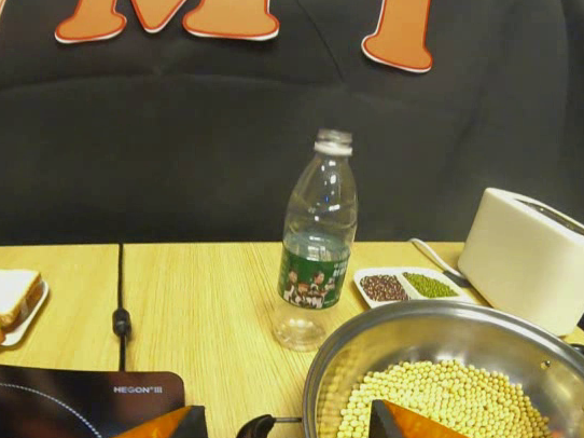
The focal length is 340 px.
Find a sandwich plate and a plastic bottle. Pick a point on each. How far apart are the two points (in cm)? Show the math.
Sandwich plate: pixel (15, 332), depth ≈ 25.8 cm
Plastic bottle: pixel (321, 210), depth ≈ 24.6 cm
Difference in the image plane ≈ 31.7 cm
Depth difference = 25.8 - 24.6 = 1.2 cm
Straight-line distance = √(difference in the image plane² + depth difference²) = √(31.7² + 1.2²) = 31.7 cm
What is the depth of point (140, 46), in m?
0.385
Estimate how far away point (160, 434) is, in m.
0.112
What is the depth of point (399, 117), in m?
0.560
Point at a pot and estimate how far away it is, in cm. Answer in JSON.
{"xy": [432, 329], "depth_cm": 27.0}
